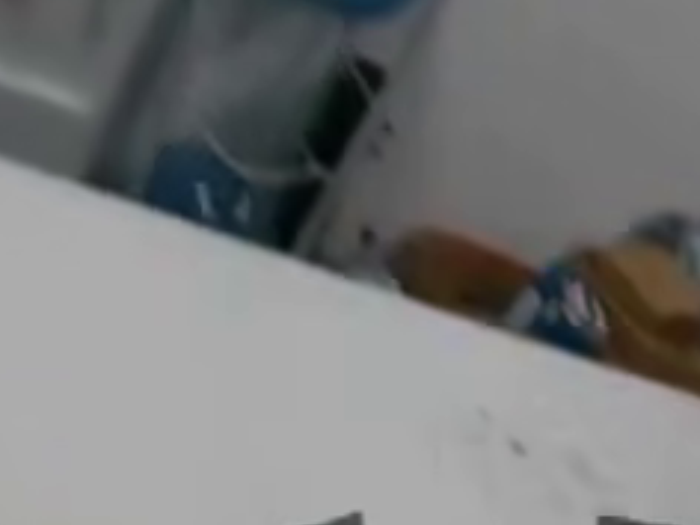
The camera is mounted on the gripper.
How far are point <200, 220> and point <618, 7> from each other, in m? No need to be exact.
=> about 1.07 m
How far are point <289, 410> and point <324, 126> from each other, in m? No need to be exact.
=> about 1.55 m
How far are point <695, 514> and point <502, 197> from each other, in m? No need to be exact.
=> about 1.77 m
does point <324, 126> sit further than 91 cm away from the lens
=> yes
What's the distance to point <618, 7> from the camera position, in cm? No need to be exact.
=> about 218 cm
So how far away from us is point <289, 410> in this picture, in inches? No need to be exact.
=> about 20 in
